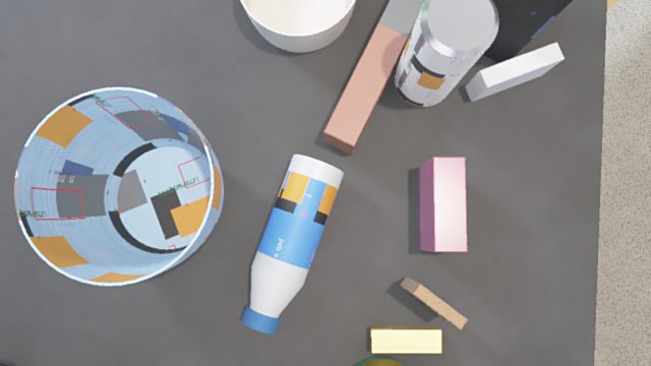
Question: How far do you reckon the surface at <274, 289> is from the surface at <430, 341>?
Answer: 14 cm

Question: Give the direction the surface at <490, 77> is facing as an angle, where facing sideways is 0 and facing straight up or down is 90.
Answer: 89 deg

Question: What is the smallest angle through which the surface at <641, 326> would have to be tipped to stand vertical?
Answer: 0 deg

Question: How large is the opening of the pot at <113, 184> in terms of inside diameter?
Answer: 13 cm

